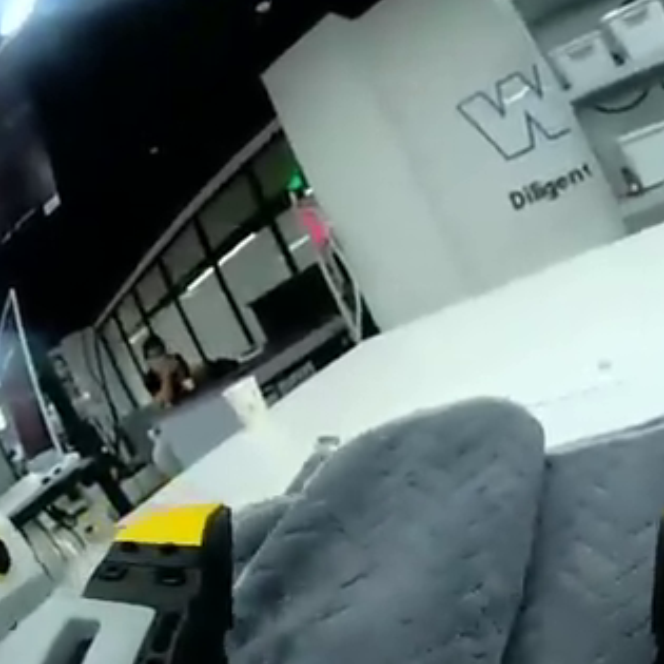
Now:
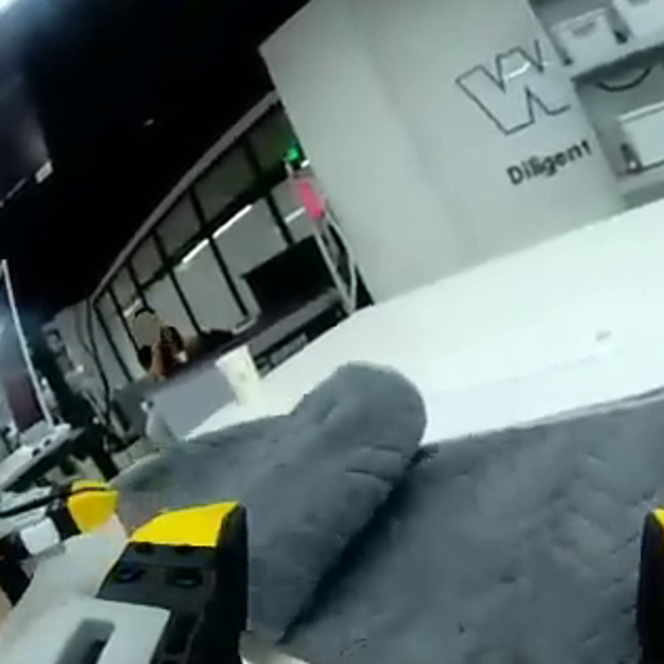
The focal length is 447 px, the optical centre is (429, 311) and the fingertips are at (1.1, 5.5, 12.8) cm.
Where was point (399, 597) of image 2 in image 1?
[407, 623]
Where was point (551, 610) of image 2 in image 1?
[558, 634]
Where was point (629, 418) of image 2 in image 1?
[629, 448]
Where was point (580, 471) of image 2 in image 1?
[586, 500]
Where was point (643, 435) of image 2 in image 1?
[645, 464]
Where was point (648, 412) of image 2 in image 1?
[649, 441]
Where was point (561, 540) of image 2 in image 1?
[568, 567]
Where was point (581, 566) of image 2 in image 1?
[587, 592]
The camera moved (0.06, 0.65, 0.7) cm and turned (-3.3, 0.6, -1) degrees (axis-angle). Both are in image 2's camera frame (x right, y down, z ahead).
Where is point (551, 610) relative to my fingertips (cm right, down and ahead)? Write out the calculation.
In image 1: (558, 634)
Lens distortion: too large to triangulate
Depth ≈ 13.7 cm
Right of the camera ≈ 4.6 cm
Down from the camera ≈ 11.3 cm
From the fingertips = (right, down, depth) − fingertips = (4.6, 11.3, 13.7) − (1.1, 5.5, 12.8) = (3.5, 5.8, 0.9) cm
Between the fingers? no
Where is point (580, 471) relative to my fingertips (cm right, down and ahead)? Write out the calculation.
In image 1: (586, 500)
Lens distortion: too large to triangulate
Depth ≈ 20.7 cm
Right of the camera ≈ 7.7 cm
Down from the camera ≈ 8.1 cm
From the fingertips = (right, down, depth) − fingertips = (7.7, 8.1, 20.7) − (1.1, 5.5, 12.8) = (6.6, 2.6, 7.9) cm
Between the fingers? no
